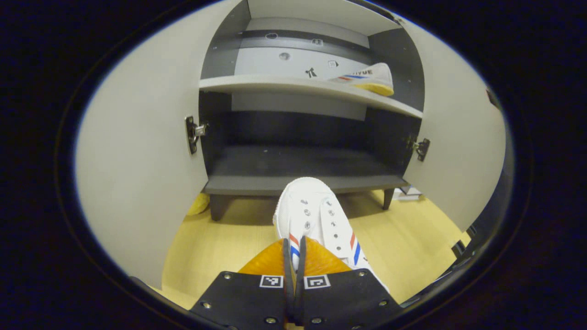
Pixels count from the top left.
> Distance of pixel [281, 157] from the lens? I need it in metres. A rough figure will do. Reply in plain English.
0.39 metres from the camera.
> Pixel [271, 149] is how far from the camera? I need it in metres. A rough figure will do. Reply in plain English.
0.44 metres.
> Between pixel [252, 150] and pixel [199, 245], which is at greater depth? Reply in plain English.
Pixel [252, 150] is deeper.
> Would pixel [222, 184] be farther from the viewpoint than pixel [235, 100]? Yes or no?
no
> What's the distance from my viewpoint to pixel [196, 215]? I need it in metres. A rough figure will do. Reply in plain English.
About 0.31 metres from the camera.
